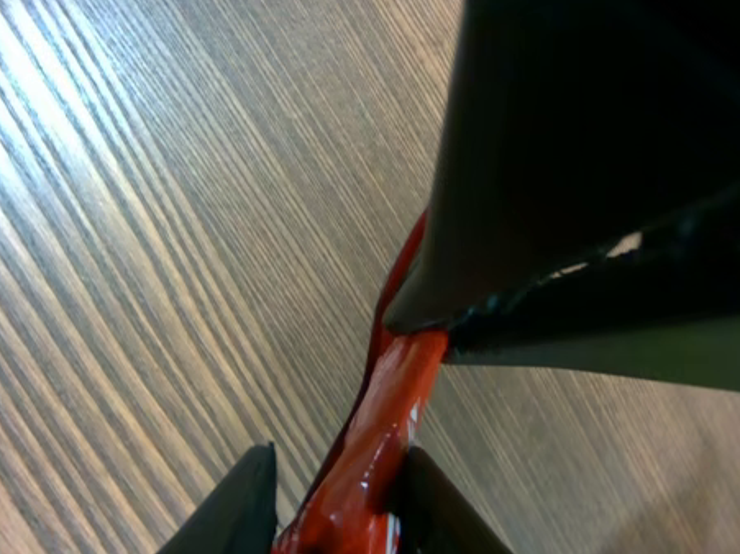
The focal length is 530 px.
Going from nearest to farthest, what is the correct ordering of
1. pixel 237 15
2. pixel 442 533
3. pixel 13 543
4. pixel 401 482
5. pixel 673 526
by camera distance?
pixel 442 533
pixel 401 482
pixel 13 543
pixel 237 15
pixel 673 526

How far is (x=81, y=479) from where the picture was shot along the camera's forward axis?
0.167 meters

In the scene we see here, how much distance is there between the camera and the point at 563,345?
0.065 m

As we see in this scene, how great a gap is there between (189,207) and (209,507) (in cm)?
14.4

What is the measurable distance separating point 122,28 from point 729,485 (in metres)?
0.377

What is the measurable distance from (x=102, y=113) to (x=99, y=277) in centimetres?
5.9

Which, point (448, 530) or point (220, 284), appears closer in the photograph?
point (448, 530)

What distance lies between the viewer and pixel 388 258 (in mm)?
227

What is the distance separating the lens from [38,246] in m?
0.168

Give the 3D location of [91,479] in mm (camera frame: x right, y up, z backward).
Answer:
(-91, -66, -168)

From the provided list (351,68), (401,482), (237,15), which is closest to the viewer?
(401,482)

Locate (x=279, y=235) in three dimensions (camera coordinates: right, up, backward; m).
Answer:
(-0.035, 0.016, -0.206)

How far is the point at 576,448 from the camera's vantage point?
0.262 metres

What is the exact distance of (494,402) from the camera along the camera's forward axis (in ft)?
0.797

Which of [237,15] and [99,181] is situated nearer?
[99,181]

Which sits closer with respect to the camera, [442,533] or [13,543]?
[442,533]

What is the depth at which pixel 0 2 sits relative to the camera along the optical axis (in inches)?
6.73

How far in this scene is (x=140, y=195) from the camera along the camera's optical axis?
0.185 m

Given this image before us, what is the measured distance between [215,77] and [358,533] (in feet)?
0.577

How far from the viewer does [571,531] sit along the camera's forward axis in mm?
254

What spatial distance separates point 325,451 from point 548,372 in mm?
118

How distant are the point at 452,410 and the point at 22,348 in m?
0.166

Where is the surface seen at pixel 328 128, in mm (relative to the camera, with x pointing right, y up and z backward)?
(-17, 62, -222)
